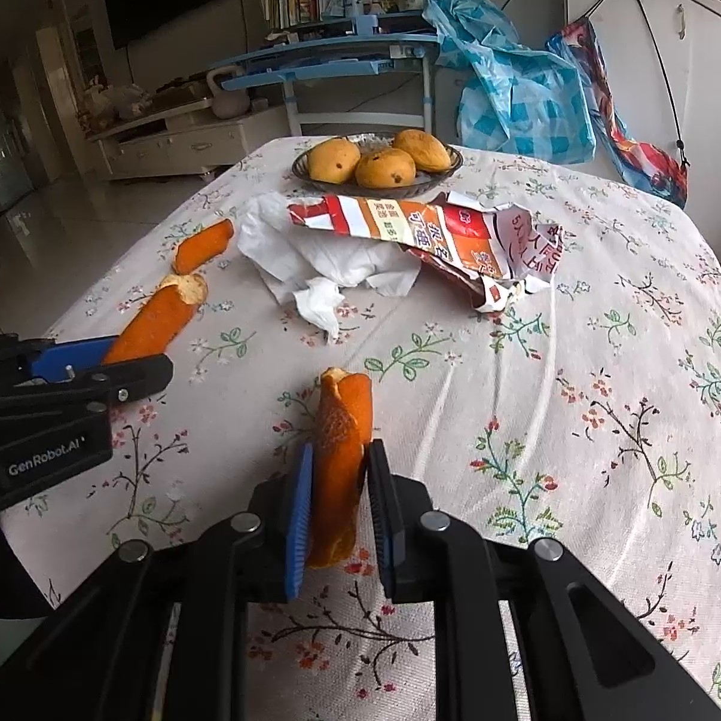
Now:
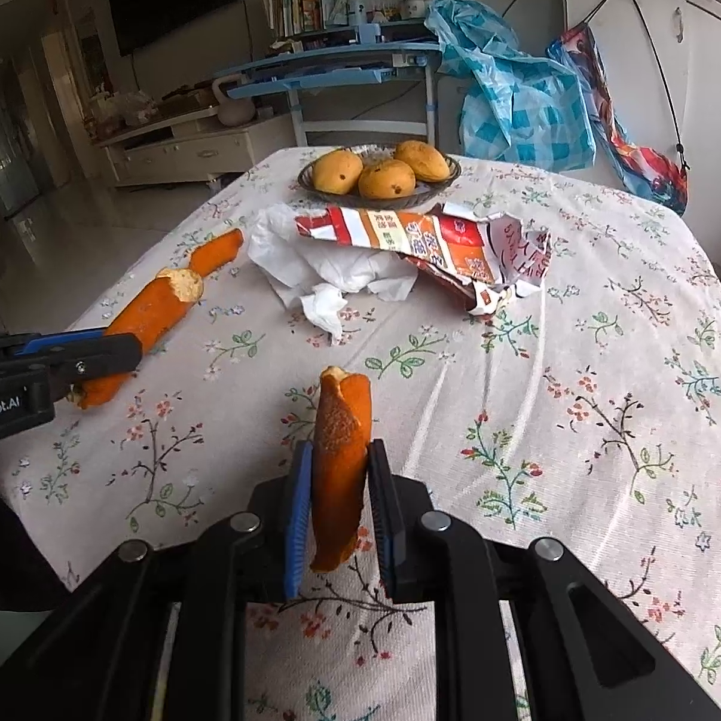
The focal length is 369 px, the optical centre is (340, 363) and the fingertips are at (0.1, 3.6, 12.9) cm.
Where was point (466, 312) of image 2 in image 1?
[473, 309]
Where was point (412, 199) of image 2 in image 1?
[413, 189]
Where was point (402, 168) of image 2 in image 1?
[401, 156]
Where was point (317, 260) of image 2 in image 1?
[312, 252]
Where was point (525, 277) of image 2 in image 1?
[534, 272]
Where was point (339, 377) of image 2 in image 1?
[338, 377]
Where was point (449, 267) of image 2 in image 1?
[455, 260]
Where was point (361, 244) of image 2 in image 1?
[360, 234]
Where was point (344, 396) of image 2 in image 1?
[341, 395]
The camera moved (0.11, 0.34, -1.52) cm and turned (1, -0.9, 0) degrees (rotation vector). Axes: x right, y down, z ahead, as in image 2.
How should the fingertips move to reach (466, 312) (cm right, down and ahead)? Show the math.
Match in image 1: (473, 309)
Lens distortion: too large to triangulate
Estimated depth ~ 19.3 cm
Right of the camera ~ 6.9 cm
Down from the camera ~ -2.8 cm
From the fingertips = (right, down, depth) - fingertips = (6.9, -2.8, 19.3) - (0.1, 3.6, 12.9) = (6.8, -6.4, 6.4) cm
Between the fingers? no
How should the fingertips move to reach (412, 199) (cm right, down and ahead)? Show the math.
Match in image 1: (413, 189)
Lens distortion: too large to triangulate
Estimated depth ~ 27.4 cm
Right of the camera ~ 5.9 cm
Down from the camera ~ -13.3 cm
From the fingertips = (right, down, depth) - fingertips = (5.9, -13.3, 27.4) - (0.1, 3.6, 12.9) = (5.8, -16.9, 14.5) cm
Between the fingers? no
